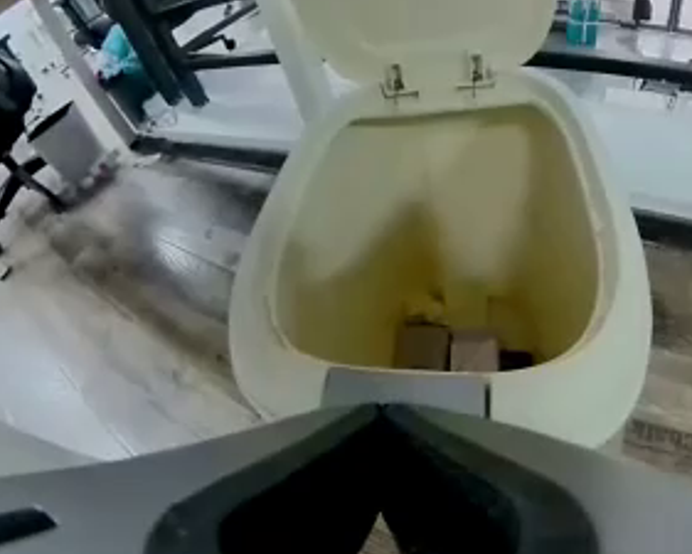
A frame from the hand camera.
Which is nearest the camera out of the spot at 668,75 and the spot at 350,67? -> the spot at 350,67
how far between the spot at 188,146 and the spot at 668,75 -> 122.1 centimeters
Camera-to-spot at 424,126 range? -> 29.9 centimeters
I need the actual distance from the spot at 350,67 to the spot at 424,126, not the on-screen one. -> 8.1 centimeters
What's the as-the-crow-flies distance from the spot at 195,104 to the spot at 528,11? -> 119.7 centimeters
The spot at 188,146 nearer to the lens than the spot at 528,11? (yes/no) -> no
